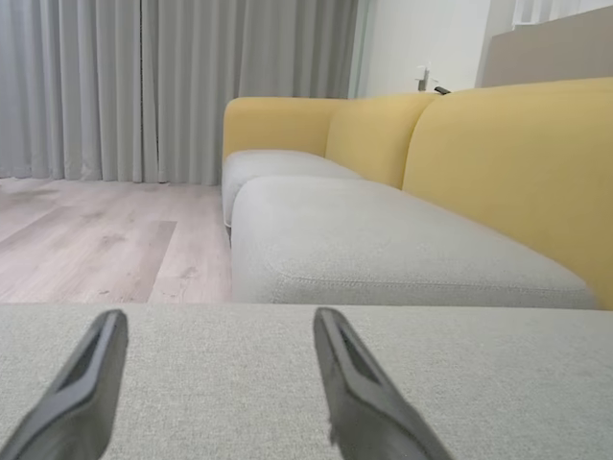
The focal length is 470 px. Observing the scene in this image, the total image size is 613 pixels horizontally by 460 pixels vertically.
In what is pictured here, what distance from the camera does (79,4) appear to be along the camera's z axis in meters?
3.27

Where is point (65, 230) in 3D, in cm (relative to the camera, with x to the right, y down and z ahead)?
(-112.0, -0.7, 204.8)

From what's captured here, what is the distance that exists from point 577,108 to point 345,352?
1.09 m

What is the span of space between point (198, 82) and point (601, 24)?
2710 mm

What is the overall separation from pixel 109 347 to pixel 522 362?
0.39 meters

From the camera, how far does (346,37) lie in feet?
12.08

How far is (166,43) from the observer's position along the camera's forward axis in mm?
3444

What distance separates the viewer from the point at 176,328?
16.00 inches

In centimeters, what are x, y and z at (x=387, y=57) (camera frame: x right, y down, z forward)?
(44.9, -99.9, 298.1)

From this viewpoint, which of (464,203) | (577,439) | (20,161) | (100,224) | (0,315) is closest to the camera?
(577,439)

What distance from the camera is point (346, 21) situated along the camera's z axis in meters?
3.66

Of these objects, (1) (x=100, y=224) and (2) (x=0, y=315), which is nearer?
(2) (x=0, y=315)

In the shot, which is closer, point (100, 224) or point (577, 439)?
point (577, 439)

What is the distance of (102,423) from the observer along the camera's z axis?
0.07 m

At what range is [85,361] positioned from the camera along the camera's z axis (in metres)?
0.08

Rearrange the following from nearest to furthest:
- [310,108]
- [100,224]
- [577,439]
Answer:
[577,439]
[100,224]
[310,108]

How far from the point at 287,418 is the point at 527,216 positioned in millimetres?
938

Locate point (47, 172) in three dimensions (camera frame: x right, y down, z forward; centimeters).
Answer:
(-202.5, -47.4, 345.7)

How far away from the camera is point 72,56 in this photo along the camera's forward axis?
3.33 meters

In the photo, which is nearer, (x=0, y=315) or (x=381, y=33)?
(x=0, y=315)

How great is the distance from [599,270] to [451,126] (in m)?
0.71

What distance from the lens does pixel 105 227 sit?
218.4cm

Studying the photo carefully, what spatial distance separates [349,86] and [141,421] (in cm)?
365.5
